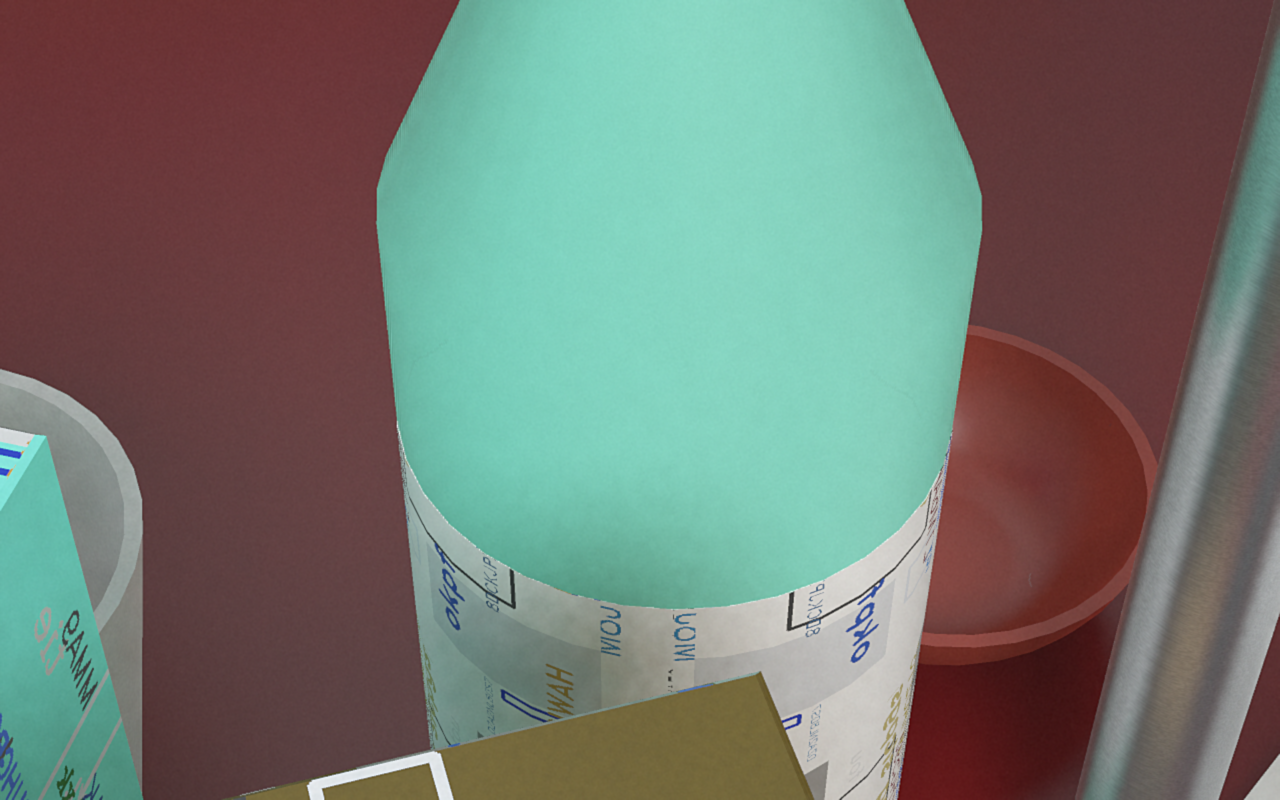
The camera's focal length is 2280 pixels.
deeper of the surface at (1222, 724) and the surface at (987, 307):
surface at (987, 307)
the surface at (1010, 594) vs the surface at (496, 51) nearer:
surface at (496, 51)
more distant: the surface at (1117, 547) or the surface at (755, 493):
surface at (1117, 547)
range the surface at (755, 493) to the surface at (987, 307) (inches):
11.0
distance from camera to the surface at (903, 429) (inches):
11.0
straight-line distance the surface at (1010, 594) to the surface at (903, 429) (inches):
8.1
